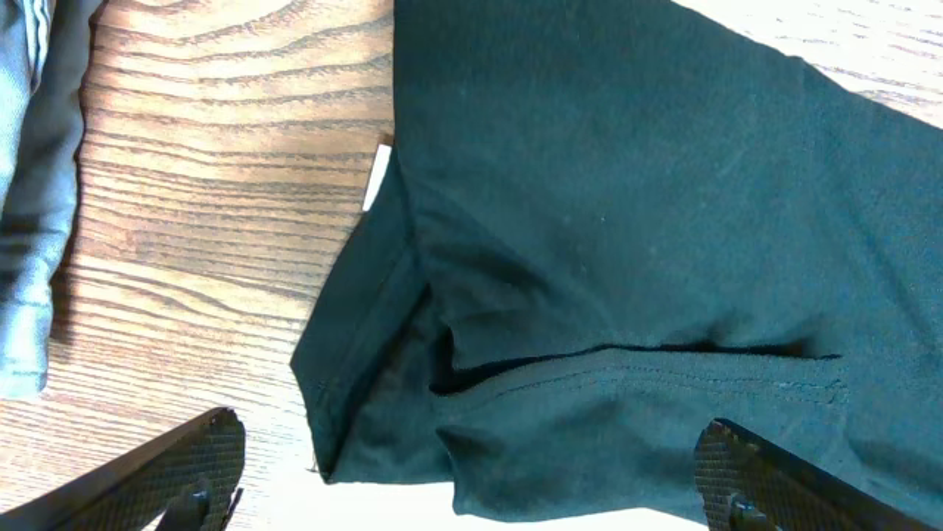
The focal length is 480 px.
In the camera view, which way is the black fabric seen at (640,260) from the grey garment seen at (44,46): left or right? right
To land on the grey garment seen at (44,46), should the small white label seen at (385,149) move up or down on screen? up
Moving the small white label seen at (385,149) horizontally to reach the black fabric seen at (640,260): right or left? right
To put the black fabric seen at (640,260) at the grey garment seen at (44,46), which way in the frame must it move? Answer with up or down. up
